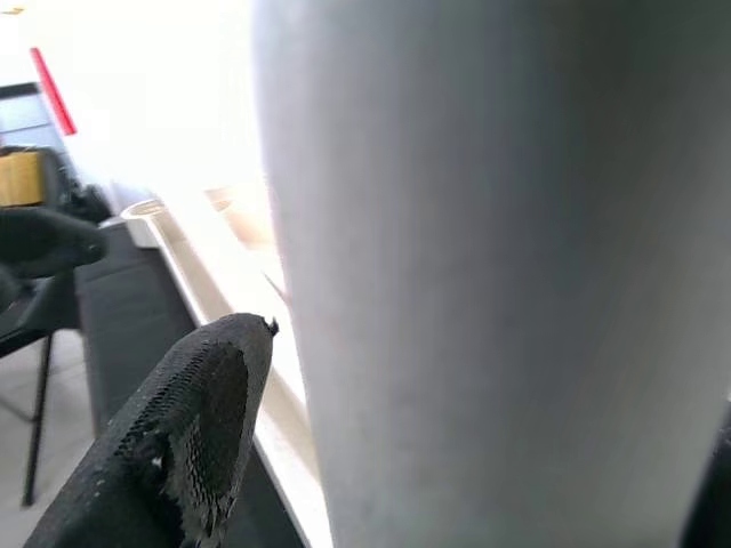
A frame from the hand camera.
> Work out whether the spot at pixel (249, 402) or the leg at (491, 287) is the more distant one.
spot at pixel (249, 402)
